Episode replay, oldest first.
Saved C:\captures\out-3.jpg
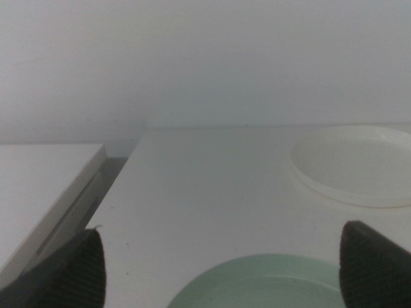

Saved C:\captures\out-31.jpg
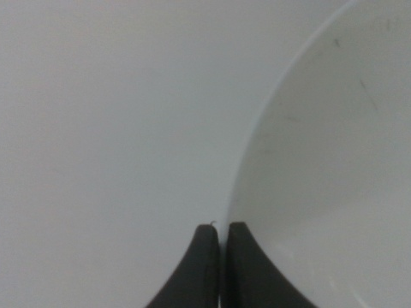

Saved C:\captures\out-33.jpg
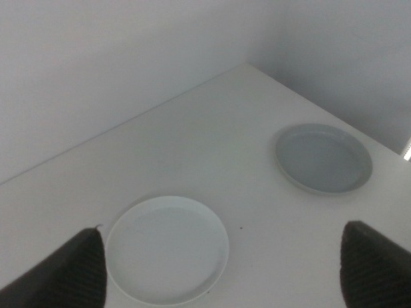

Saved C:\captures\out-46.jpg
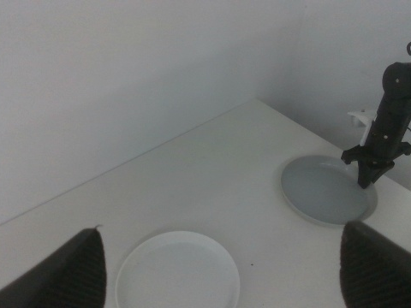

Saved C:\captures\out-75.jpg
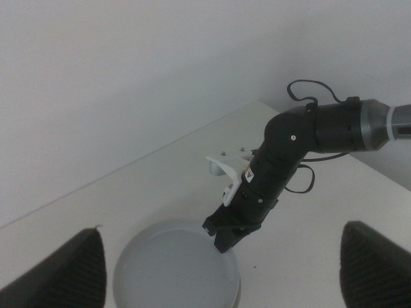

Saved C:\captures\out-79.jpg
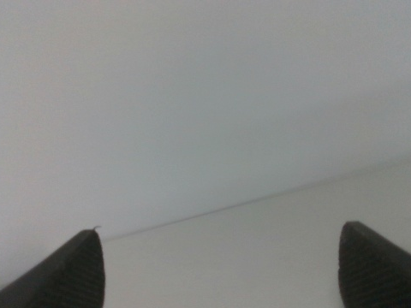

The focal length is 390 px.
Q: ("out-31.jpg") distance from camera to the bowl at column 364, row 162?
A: Around 15.0cm.
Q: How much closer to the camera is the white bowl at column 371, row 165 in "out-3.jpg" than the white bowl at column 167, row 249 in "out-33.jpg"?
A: 11.2cm.
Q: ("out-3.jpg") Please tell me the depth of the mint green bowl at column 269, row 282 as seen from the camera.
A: Around 33.8cm.
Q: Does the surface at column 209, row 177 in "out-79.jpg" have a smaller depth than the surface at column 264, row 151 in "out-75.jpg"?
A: No.
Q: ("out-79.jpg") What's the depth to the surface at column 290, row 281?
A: Around 58.7cm.
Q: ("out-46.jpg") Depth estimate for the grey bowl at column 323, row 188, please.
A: Around 75.7cm.
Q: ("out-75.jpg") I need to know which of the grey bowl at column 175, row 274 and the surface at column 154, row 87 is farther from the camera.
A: The surface at column 154, row 87.
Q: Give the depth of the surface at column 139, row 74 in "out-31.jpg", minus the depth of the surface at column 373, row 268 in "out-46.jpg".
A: 20.4cm.
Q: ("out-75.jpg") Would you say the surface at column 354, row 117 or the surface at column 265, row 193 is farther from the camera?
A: The surface at column 265, row 193.
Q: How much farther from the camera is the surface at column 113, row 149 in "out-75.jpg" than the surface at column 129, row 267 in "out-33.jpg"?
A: 17.9cm.
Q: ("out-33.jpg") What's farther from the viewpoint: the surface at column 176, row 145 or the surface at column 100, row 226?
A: The surface at column 176, row 145.
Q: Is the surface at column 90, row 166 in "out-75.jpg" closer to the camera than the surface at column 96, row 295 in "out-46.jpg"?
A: No.
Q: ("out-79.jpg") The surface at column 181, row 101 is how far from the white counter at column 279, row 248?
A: Around 29.0cm.
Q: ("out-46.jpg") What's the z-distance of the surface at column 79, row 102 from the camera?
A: Around 66.4cm.
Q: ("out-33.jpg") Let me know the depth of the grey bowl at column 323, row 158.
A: Around 74.8cm.
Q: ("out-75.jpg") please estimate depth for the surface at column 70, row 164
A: Around 71.8cm.
